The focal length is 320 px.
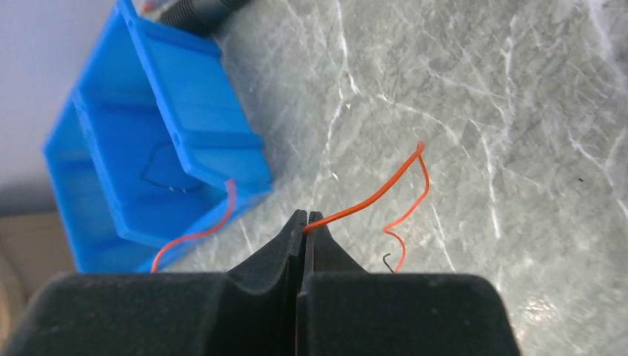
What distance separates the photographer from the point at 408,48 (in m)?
0.282

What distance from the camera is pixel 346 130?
322mm

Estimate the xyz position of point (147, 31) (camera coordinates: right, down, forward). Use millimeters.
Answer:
(-176, -147, 324)

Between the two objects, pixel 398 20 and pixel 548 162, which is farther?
pixel 398 20

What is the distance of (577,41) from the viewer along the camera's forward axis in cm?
21.9

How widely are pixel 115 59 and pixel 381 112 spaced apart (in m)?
0.320

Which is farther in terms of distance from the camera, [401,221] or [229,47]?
[229,47]

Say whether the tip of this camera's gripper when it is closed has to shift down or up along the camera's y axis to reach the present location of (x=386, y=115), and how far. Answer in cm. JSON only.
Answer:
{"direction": "up", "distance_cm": 7.5}

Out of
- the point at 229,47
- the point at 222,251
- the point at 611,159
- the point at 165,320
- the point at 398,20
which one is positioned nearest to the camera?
the point at 165,320

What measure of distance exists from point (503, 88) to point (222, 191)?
33.6cm

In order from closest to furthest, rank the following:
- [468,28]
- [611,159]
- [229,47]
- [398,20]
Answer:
[611,159] < [468,28] < [398,20] < [229,47]

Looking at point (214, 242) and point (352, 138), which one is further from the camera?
point (214, 242)

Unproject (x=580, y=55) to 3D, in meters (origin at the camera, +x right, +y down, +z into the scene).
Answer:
(0.180, -0.083, 0.219)

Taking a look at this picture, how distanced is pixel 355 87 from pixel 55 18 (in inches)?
17.52

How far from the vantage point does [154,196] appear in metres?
0.396

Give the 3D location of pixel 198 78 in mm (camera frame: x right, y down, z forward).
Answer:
(-136, -110, 358)

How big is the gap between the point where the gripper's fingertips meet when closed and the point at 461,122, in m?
0.179

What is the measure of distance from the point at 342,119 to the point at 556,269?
21.7 cm

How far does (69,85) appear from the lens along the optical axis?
1.706 feet

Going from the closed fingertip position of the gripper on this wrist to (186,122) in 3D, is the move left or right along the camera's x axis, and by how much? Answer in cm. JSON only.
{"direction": "left", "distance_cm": 12.2}

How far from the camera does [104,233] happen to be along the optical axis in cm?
47.5

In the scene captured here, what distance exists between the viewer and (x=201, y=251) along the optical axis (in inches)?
18.29

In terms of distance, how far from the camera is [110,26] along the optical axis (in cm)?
33.9

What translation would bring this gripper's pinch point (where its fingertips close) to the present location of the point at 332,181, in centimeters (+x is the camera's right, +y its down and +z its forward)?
(1.9, -1.4, 18.6)

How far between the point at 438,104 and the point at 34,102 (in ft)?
1.983

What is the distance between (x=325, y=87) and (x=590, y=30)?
21.2 centimetres

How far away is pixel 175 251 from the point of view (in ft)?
1.362
